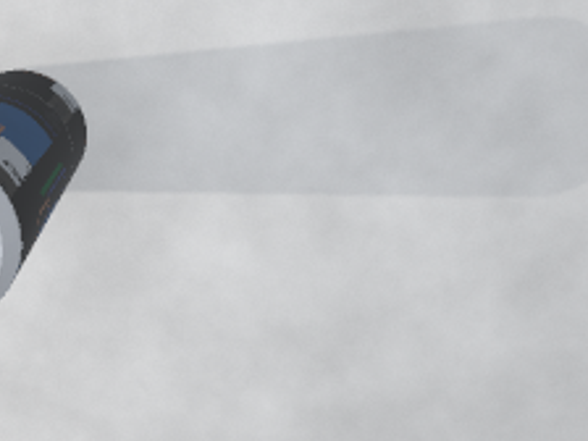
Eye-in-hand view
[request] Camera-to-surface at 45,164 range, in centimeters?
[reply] approximately 26.4 cm
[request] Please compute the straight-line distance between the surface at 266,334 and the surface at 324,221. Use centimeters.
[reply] approximately 5.9 cm
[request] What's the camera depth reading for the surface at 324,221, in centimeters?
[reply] approximately 36.9 cm
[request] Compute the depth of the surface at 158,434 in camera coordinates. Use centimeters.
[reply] approximately 39.7 cm
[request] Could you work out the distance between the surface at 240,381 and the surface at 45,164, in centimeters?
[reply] approximately 16.6 cm
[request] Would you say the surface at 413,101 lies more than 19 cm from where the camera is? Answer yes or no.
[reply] yes
